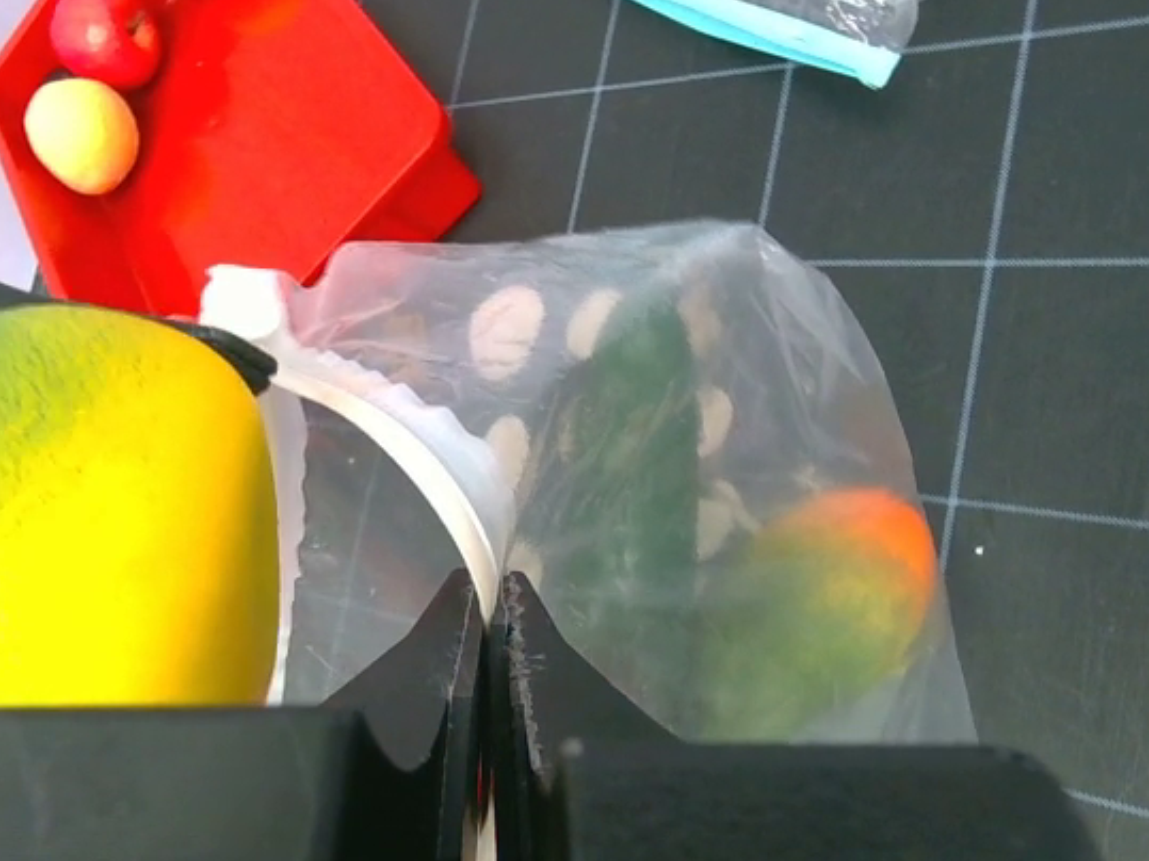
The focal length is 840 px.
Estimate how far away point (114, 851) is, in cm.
3.0
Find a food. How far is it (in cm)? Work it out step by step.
Position in the image: (79, 122)
Edge pixels: (46, 168), (119, 96)
Apparent span = √((119 − 46)² + (168 − 96)²) = 103 px
Real span ≈ 8.0 cm
Depth = focal length × real span / apparent span = 840 × 8.0 / 103 = 65.2 cm
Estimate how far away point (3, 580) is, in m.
0.087
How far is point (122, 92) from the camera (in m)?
0.689
